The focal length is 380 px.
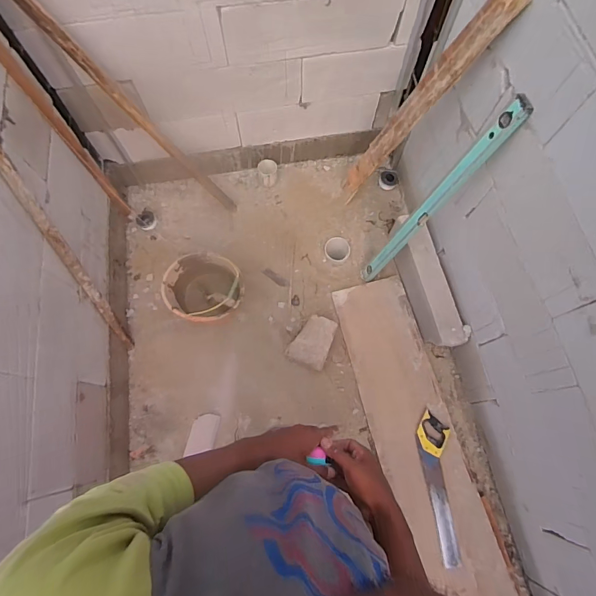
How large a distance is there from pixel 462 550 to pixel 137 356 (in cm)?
146.8

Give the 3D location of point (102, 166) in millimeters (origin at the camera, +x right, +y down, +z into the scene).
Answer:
(-887, -597, 1721)

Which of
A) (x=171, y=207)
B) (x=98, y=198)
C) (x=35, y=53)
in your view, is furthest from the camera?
(x=171, y=207)

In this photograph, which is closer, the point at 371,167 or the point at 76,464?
the point at 76,464

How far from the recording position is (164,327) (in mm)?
1703

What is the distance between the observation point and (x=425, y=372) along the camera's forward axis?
159.9 centimetres

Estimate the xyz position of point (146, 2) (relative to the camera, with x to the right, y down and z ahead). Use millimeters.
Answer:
(-466, -907, 1167)

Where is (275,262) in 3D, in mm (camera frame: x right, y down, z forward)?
(-106, -169, 1796)

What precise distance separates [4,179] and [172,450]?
1115 millimetres

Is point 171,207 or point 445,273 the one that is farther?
point 171,207

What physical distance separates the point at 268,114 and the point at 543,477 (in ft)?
5.625

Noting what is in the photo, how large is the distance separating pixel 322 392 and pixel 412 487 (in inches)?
19.45

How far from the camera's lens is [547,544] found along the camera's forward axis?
122.7 centimetres

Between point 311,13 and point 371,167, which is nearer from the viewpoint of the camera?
point 311,13

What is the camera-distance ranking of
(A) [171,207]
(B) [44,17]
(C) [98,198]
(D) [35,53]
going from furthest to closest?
(A) [171,207] > (C) [98,198] > (D) [35,53] > (B) [44,17]

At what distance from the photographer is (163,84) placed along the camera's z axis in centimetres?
146.4

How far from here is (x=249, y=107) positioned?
1.620 m

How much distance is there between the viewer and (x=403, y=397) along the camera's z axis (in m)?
1.569

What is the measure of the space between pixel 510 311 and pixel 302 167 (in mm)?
1247

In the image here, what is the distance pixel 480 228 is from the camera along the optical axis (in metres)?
1.288

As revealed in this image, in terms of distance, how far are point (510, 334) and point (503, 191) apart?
18.00 inches

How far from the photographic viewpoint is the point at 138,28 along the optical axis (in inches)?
48.99

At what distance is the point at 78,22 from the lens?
1.185 meters
